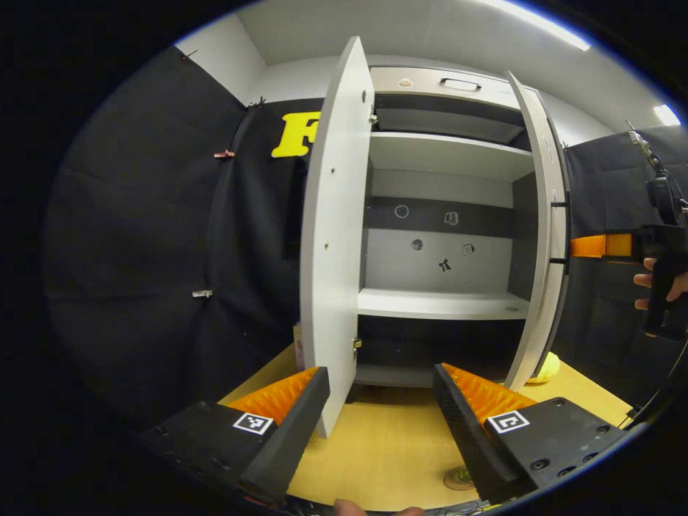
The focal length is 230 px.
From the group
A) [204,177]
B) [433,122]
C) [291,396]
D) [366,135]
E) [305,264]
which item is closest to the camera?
[291,396]

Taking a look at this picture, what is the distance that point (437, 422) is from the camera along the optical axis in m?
0.397

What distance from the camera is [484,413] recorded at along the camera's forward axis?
6.5 centimetres

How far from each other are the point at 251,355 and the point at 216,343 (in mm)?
195

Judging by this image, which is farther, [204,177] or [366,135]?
[204,177]

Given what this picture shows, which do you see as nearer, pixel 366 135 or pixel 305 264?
pixel 305 264

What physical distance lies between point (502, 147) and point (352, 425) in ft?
2.854

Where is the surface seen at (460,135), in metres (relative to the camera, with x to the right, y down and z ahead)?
(0.390, -0.500, 0.625)

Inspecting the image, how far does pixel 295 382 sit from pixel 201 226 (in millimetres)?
968

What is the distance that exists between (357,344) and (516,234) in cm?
63.4

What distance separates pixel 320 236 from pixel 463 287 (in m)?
0.619

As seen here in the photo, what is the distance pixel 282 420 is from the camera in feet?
0.255

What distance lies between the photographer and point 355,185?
37.6 centimetres

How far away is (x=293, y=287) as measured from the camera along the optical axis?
3.268ft

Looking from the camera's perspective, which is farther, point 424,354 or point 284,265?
point 284,265

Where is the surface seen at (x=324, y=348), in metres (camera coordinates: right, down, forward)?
(-0.028, 0.129, 0.268)

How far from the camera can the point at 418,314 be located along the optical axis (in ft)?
1.512

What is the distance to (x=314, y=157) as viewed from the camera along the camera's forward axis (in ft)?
0.743

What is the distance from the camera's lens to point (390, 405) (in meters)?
0.497

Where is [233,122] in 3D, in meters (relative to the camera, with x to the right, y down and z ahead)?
(-0.609, -0.779, 0.885)

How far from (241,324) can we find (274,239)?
1.592 feet

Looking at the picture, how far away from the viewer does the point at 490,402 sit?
73 mm

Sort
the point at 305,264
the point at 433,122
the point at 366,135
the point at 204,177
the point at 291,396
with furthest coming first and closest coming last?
the point at 204,177 → the point at 433,122 → the point at 366,135 → the point at 305,264 → the point at 291,396
